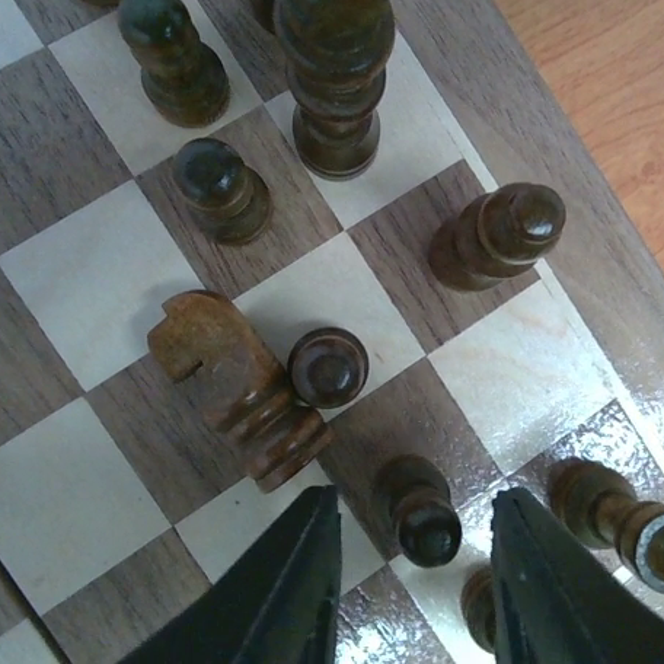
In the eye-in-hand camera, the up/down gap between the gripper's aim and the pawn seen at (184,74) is seven centimetres up.
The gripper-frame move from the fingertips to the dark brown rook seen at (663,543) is four centimetres to the right, zero centimetres down and zero centimetres back.
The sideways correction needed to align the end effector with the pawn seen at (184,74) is four centimetres to the left.
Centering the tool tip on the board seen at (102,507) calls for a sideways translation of six centimetres to the left.
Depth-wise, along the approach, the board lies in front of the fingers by one centimetre.
